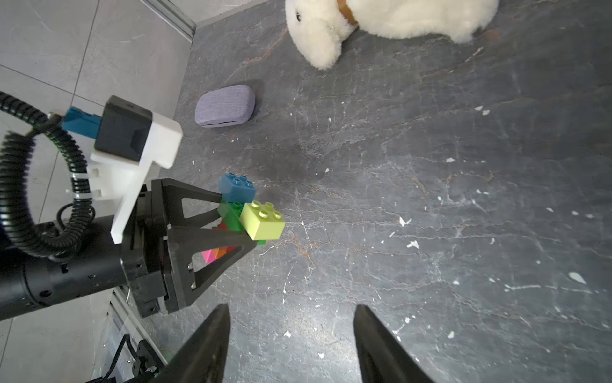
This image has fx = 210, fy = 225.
how wide would u say the blue brick seen at <236, 189> is
Answer in meters. 0.028 m
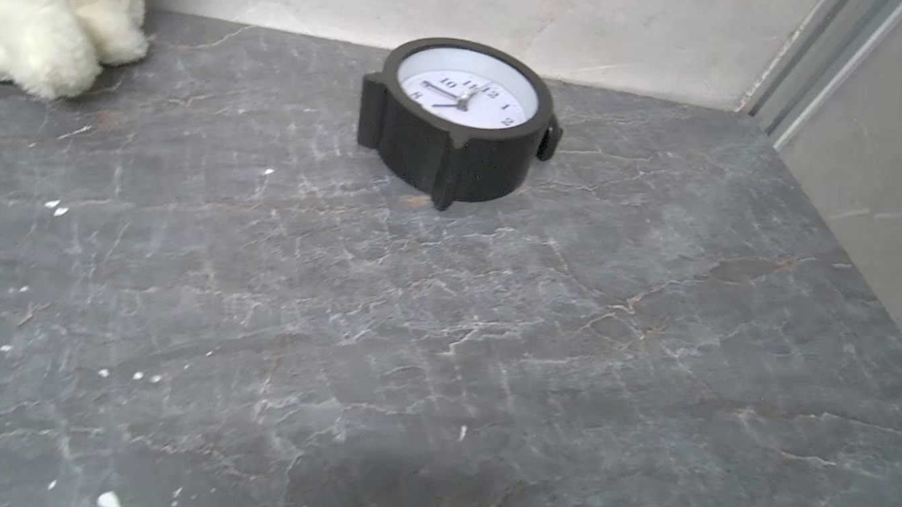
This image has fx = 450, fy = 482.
how wide would u say the black clock is
Answer in meters. 0.104 m
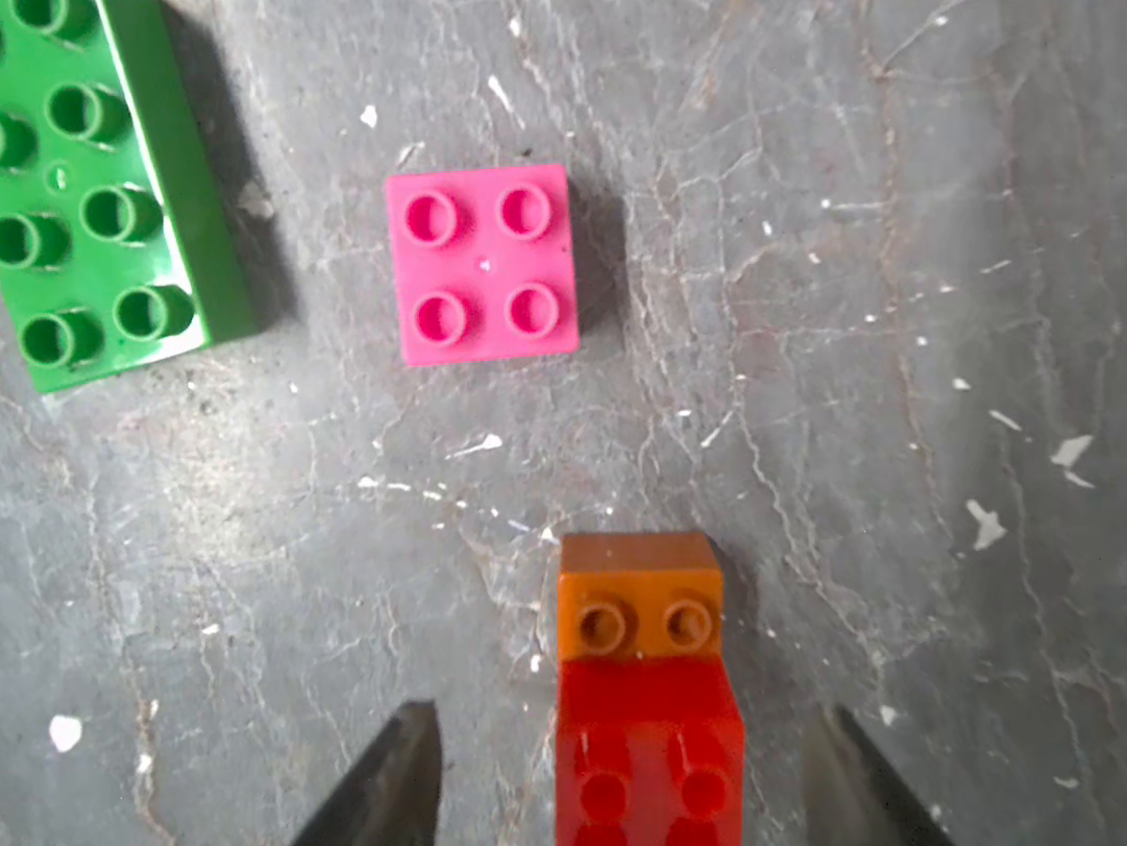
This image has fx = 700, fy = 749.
how wide would u say the pink brick seen at <484, 222> is
Answer in meters. 0.031 m
